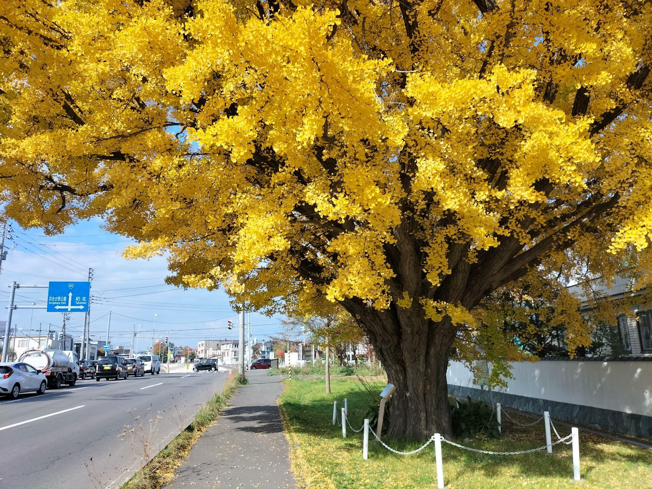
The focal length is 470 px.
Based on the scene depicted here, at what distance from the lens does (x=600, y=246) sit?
8.69m

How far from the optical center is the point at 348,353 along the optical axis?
49.6 meters

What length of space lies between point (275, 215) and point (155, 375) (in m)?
44.1

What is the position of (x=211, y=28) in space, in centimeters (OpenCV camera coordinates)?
(-134, -253, 553)

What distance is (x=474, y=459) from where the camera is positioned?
7.81 m

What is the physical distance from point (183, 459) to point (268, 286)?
10.4 feet

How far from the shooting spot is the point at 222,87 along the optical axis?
661cm

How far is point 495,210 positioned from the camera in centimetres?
695

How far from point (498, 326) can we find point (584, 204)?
11.5 ft

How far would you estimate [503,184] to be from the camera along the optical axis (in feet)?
24.9

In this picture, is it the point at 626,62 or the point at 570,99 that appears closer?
the point at 626,62

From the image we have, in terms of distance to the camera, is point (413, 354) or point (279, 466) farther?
point (413, 354)

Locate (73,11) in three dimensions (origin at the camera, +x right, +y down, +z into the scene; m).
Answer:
(-3.56, -3.29, 6.67)

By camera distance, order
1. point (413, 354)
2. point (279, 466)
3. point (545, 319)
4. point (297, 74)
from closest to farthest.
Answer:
point (297, 74) → point (279, 466) → point (413, 354) → point (545, 319)

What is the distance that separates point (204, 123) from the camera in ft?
20.7

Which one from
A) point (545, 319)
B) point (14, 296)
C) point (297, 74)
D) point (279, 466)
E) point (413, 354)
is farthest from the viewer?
point (14, 296)

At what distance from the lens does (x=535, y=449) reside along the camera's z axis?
6.56m

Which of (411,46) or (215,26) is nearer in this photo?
(215,26)

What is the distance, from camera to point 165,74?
6078 millimetres

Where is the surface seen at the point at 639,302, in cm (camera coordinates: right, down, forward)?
(699, 129, 1053)

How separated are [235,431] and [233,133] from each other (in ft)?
24.5

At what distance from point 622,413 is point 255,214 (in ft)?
30.7

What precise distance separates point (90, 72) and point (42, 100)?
109 centimetres
